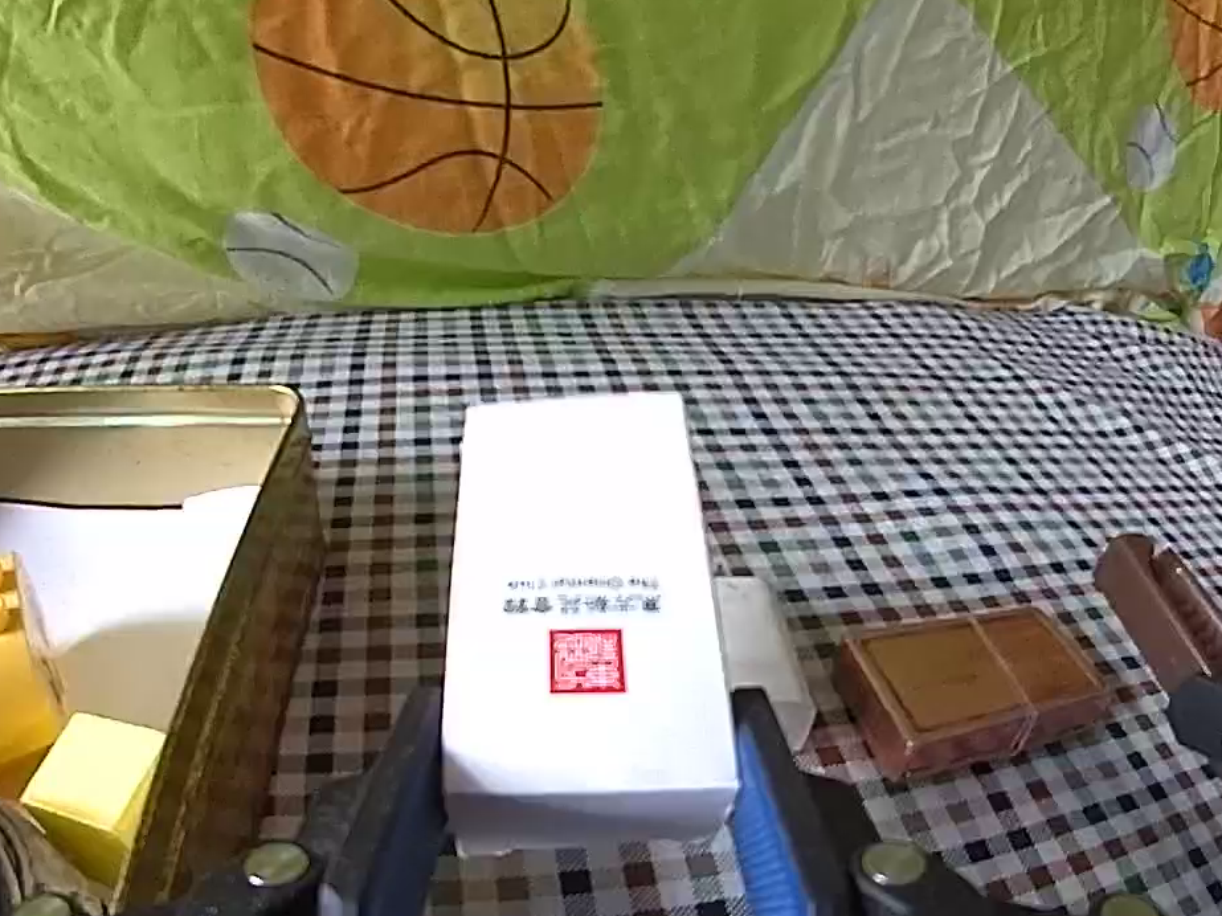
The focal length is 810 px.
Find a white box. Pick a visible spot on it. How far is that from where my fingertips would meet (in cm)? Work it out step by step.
Where the fingertips would meet: at (583, 717), depth ≈ 13.1 cm
White box: at (589, 722), depth ≈ 10.7 cm
Ahead = object depth − fingertip depth = 10.7 − 13.1 = -2.4 cm
Right of the fingertips ≈ 0.1 cm
Down from the fingertips ≈ -0.6 cm
Distance = √(ahead² + right² + down²) = √((-2.4)² + 0.1² + (-0.6)²) = 2.5 cm
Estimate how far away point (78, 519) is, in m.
0.237
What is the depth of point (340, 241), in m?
0.350
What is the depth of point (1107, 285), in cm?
47.7
